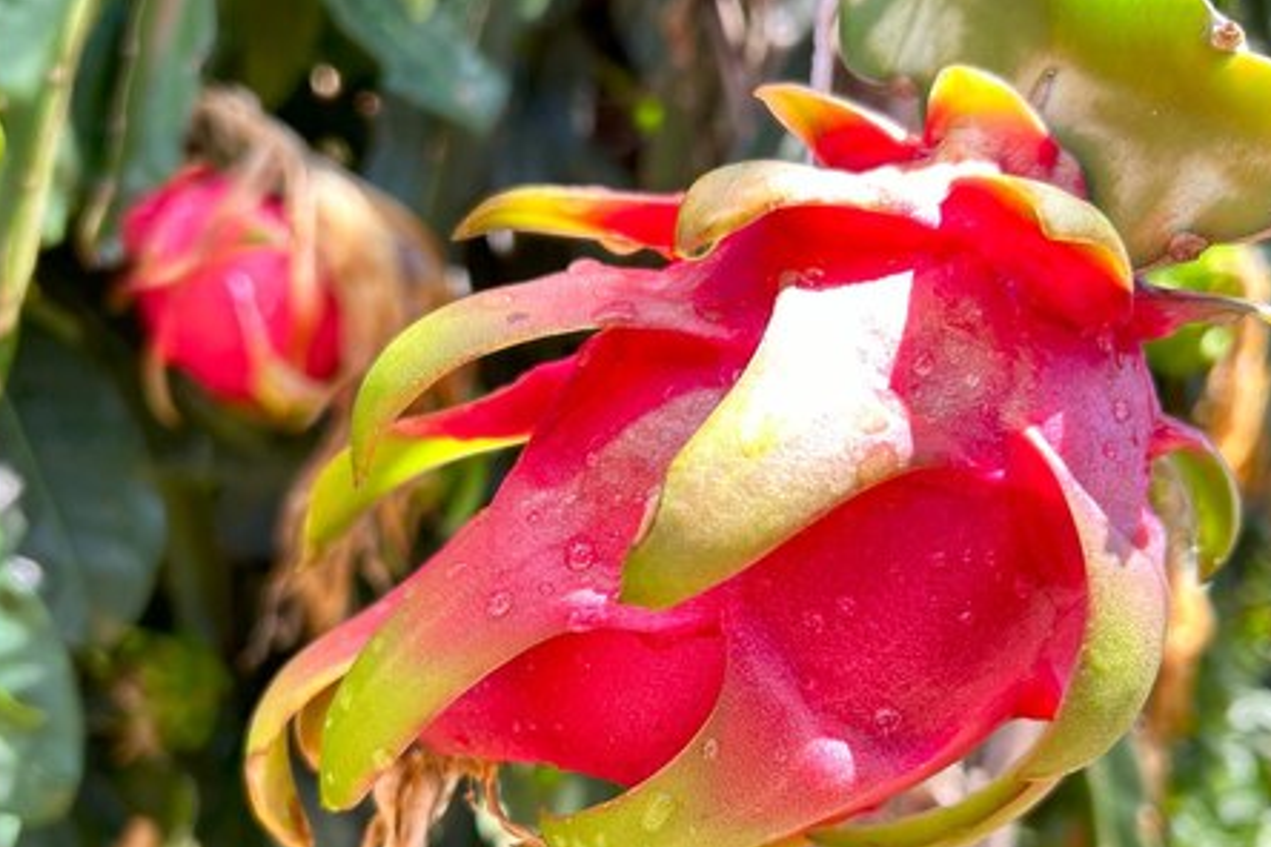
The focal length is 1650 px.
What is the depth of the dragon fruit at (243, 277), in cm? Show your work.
Edge pixels: (225, 170), (225, 402)
Physical size ≈ 9.7 cm
Size in the image = 402 - 170 = 232 px
Distance = focal length × physical size / size in the image = 1650 × 9.7 / 232 = 69.0 cm
